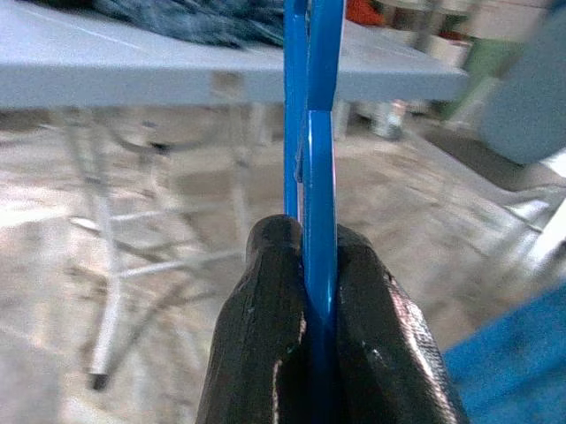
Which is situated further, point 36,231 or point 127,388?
point 36,231

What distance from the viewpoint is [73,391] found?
2.567 feet

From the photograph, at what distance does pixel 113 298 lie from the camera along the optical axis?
85.9 cm

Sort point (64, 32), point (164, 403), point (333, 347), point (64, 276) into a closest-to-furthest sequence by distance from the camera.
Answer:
point (333, 347) → point (64, 32) → point (164, 403) → point (64, 276)

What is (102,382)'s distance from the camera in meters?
0.794

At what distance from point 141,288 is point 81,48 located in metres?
0.771

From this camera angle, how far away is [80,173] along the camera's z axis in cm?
77.0

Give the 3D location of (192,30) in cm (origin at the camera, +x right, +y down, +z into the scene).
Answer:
(-11.1, -21.6, 42.6)

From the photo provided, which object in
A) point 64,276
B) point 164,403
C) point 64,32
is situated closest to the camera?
point 64,32

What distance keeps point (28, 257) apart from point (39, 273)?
0.256 ft

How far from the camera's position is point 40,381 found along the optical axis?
2.595 feet

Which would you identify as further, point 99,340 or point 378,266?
point 99,340

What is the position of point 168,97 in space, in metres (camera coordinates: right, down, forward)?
(-0.120, -0.117, 0.367)

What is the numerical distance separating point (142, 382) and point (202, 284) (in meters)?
0.300

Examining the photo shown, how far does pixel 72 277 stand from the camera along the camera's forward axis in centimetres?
100.2

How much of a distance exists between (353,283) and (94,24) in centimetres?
51.0

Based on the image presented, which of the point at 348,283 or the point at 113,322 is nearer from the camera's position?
the point at 348,283

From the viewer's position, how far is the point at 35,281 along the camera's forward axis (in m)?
0.975

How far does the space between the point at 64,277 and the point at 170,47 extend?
2.790 ft

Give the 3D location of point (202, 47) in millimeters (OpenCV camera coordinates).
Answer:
(-98, -196, 427)

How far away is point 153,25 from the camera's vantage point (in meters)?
0.436

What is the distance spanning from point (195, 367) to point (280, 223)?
0.883 meters

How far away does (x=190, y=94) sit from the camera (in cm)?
37.5
